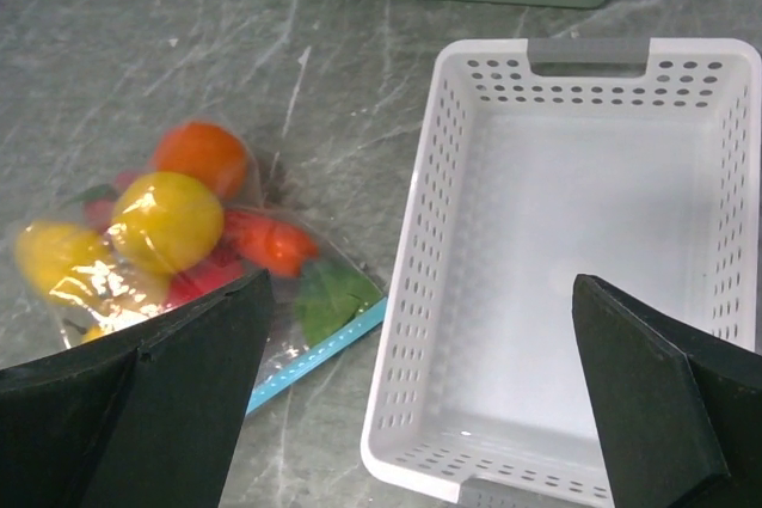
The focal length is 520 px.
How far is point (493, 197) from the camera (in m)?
0.418
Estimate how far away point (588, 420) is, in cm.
35.5
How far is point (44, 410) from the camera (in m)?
0.064
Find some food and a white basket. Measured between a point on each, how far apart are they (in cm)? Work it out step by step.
Food: pixel (200, 152), depth ≈ 42.3 cm
White basket: pixel (587, 173), depth ≈ 40.3 cm
Offset across the image ≈ 31.2 cm
Depth offset = 42.3 - 40.3 = 2.0 cm
Total distance = sqrt(offset across the image^2 + depth offset^2) = sqrt(31.2^2 + 2.0^2) = 31.3 cm
